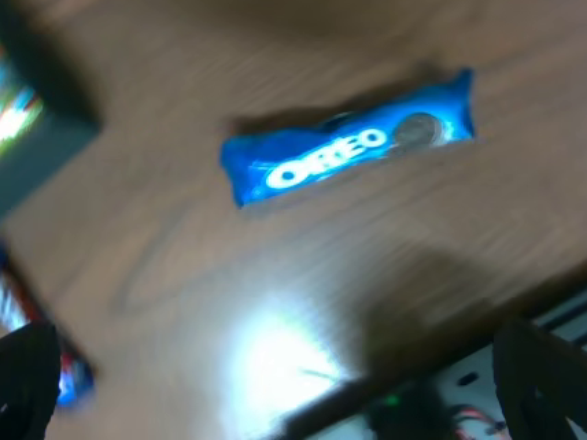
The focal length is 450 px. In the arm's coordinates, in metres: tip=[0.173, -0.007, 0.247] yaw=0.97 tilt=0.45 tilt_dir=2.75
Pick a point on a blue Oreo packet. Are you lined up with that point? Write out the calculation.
Blue Oreo packet: at (279, 161)
Going straight down, the gripper lands at: (305, 238)
Error right in the image ≈ -0.017 m
Error up in the image ≈ 0.058 m
Image right, in the arm's axes = (cos(yaw), sin(yaw)) = (cos(0.97), sin(0.97)) = (0.565, 0.825)
Image up, in the arm's axes = (-sin(yaw), cos(yaw)) = (-0.825, 0.565)
Move = error right · image right + error up · image up = -0.017 · (0.565, 0.825) + 0.058 · (-0.825, 0.565) = (-0.057, 0.019) m
New position = tip + move = (0.173, -0.007) + (-0.057, 0.019) = (0.116, 0.012) m
Length of the move = √((-0.057)² + 0.019²) = 0.060 m
Lined up (within 0.02 m)? 0.060 ≥ 0.02, so no
